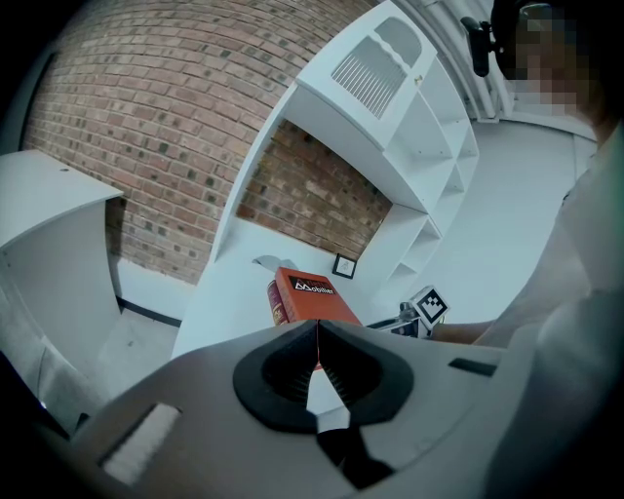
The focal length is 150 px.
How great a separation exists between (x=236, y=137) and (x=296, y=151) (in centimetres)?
25.5

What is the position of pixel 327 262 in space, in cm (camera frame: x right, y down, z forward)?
(6.1, 7.2, 77.5)

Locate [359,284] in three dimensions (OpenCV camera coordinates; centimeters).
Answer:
(24.5, 19.8, 80.1)

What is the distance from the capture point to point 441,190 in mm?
538

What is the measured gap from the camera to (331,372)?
8.8 centimetres

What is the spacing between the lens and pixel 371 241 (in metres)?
0.824

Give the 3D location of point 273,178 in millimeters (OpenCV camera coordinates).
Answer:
(-181, -303, 588)

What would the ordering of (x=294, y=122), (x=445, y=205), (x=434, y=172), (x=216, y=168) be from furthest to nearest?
(x=445, y=205)
(x=434, y=172)
(x=216, y=168)
(x=294, y=122)

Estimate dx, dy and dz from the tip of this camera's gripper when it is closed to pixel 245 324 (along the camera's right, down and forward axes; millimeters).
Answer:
(-150, 98, 153)

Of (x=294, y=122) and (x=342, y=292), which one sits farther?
(x=342, y=292)

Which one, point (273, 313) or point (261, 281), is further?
point (261, 281)

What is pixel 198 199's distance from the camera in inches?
20.24

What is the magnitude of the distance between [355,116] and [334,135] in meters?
0.143

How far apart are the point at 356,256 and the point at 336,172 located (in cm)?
54.1

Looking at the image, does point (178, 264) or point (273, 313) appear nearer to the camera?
point (273, 313)

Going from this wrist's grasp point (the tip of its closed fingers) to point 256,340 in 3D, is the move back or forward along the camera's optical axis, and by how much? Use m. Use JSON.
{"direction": "back", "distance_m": 0.038}

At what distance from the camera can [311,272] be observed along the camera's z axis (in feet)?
2.205

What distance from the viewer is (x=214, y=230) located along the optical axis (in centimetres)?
59.5

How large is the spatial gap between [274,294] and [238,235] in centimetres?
35.0

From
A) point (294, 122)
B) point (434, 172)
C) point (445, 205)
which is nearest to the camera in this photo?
point (294, 122)

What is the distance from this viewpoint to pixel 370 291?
72.2 centimetres

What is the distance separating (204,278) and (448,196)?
4.067ft

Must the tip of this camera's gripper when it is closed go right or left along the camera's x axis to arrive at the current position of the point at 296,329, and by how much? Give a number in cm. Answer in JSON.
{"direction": "left", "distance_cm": 2.0}

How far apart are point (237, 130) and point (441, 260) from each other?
1473 mm

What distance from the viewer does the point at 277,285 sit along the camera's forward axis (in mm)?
353

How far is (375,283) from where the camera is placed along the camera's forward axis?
0.716 metres

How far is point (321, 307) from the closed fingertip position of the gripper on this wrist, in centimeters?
21.7
